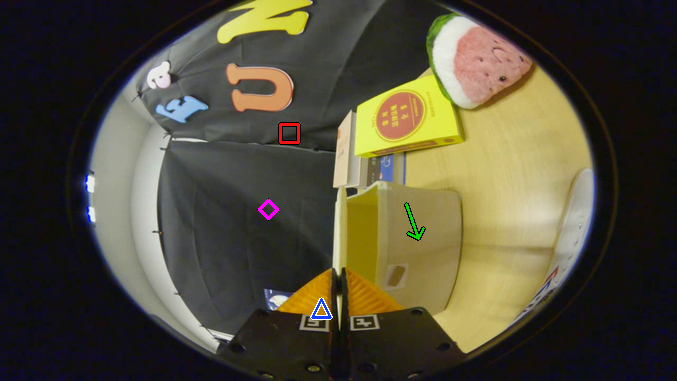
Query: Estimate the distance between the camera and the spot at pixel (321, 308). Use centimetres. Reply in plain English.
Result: The spot at pixel (321, 308) sits about 7.5 cm away.
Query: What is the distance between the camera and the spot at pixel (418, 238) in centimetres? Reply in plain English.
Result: 19.4 cm or so.
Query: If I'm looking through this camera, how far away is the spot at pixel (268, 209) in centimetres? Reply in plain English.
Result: It's roughly 96.3 cm from the lens.
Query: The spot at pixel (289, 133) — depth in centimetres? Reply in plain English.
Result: That's 81.9 cm.
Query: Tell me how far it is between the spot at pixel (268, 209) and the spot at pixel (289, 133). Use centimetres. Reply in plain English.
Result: About 52.4 cm apart.
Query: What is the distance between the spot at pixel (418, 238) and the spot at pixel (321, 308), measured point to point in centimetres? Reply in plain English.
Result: approx 16.0 cm
